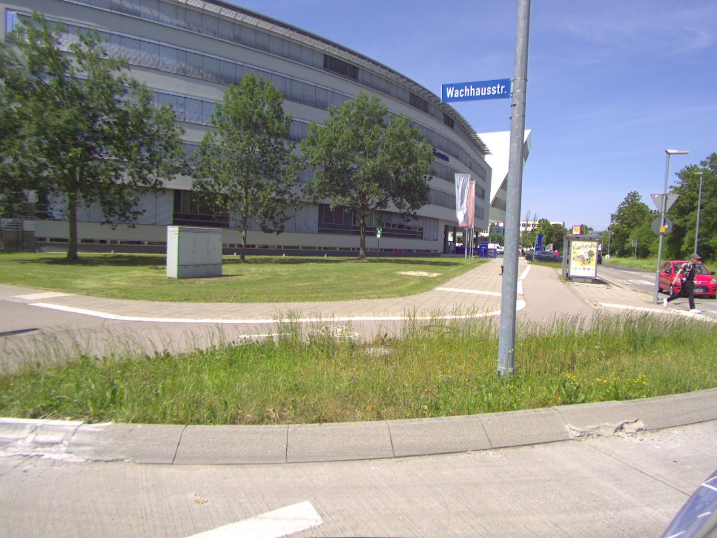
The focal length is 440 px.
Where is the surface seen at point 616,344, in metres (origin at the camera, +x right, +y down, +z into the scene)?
(4.05, 1.14, 6.99)

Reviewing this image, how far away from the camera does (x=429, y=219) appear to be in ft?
178

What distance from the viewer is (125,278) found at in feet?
46.1

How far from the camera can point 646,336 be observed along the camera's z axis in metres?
6.88

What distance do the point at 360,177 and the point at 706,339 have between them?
2261 cm

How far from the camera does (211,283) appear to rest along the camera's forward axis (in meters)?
13.5

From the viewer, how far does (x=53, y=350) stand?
5.77 m

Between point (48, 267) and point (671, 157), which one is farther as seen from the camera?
point (48, 267)

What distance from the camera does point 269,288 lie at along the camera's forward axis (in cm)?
1256

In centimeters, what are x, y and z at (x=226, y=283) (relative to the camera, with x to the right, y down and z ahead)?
(-403, 41, 1359)

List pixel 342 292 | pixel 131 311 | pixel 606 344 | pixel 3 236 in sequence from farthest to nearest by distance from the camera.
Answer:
1. pixel 3 236
2. pixel 342 292
3. pixel 131 311
4. pixel 606 344

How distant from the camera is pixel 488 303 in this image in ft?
38.9

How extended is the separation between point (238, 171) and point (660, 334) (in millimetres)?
23132

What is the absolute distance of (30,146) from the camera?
18.4 m

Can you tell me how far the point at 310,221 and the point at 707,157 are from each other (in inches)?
2374

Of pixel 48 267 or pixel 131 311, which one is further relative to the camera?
pixel 48 267

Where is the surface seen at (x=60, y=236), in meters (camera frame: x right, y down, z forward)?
(-20.33, -2.12, 30.30)

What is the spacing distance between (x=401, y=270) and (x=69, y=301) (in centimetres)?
1415

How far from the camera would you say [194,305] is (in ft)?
31.5

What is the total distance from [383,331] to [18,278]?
40.1 feet

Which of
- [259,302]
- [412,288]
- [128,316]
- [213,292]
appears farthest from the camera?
[412,288]

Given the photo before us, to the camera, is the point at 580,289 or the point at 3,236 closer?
the point at 580,289

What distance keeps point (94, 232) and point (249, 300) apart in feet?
85.6
